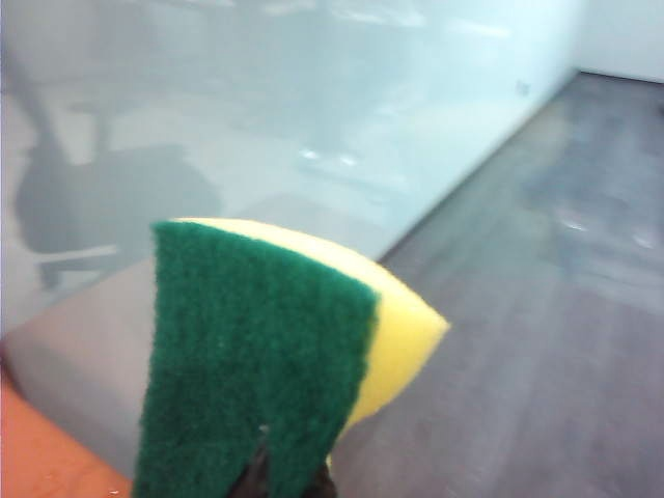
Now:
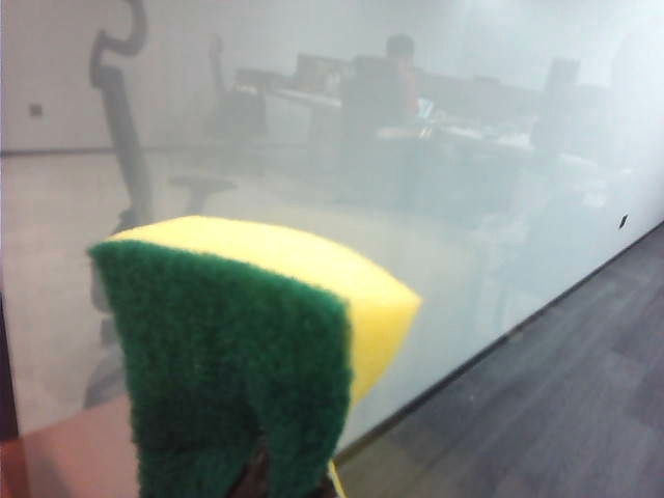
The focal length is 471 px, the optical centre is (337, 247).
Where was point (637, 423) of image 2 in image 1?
[549, 264]
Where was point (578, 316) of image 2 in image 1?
[493, 185]
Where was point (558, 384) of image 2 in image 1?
[480, 245]
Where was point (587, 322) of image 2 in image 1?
[502, 188]
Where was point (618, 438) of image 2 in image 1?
[534, 278]
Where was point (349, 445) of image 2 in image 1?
hidden
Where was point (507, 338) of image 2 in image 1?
[434, 216]
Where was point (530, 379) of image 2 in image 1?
[456, 246]
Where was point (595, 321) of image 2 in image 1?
[508, 186]
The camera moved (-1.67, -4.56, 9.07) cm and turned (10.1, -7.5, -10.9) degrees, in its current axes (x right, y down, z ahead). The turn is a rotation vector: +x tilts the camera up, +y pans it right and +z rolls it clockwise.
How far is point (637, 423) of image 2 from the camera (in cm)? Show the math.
Match in image 1: (549, 264)
Lens distortion: small
Without the rotation = (549, 264) rotated by (-10.1, 7.5, 10.9) degrees = (620, 403)
Parallax in y = 403 - 423 = -20 px
Pixels from centre = 403 - 247 = 156 px
Depth = (focal length * move down - pixels from centre * move ahead) / parallax = (471 * (-4.56) - 156 * 9.07) / (-20) = (-2147.76 - 1414.92) / (-20) = -3562.68 / (-20) = 178.1 cm
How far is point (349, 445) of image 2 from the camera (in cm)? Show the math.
Match in image 1: hidden, so can't triangulate
Estimated depth ≈ 145.8 cm
